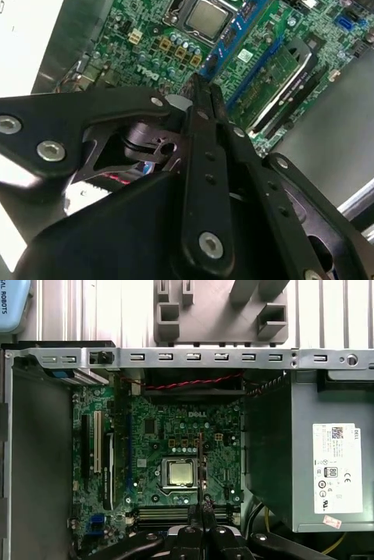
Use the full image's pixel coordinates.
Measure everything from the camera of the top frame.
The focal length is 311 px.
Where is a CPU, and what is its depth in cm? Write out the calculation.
Pixel: (208, 12)
Edge pixels: (199, 32), (214, 4)
Apparent size = sqrt((214 - 199)**2 + (32 - 4)**2) = 32 px
True size ~ 3.0 cm
Depth = focal length * true size / apparent size = 311 * 3.0 / 32 = 29.2 cm
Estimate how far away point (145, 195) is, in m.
0.080
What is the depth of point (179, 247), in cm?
6.5
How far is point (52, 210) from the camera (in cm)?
7.4
